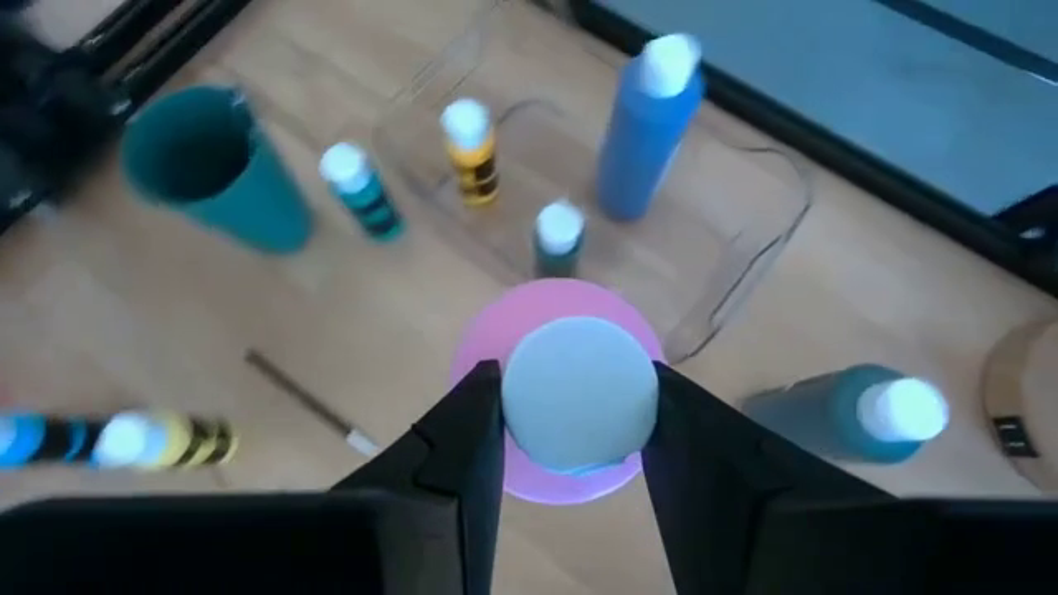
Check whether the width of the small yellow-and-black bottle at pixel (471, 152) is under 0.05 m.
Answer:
yes
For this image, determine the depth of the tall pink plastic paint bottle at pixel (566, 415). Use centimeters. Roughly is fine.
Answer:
~9 cm
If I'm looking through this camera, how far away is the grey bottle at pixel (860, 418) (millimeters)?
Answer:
~258 mm
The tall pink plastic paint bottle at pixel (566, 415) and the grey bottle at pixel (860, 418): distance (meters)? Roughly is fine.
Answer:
~0.23 m
